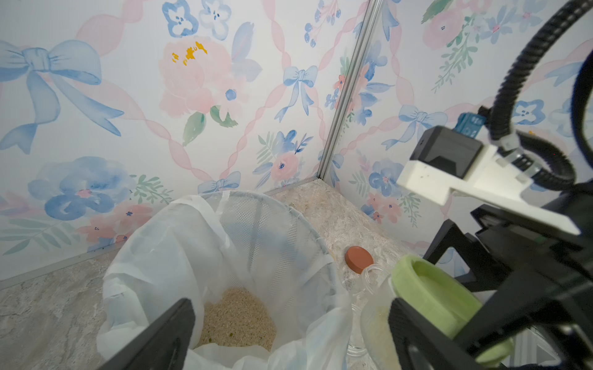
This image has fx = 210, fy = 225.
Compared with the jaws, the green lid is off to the right.
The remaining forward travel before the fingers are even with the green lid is 4.5cm.
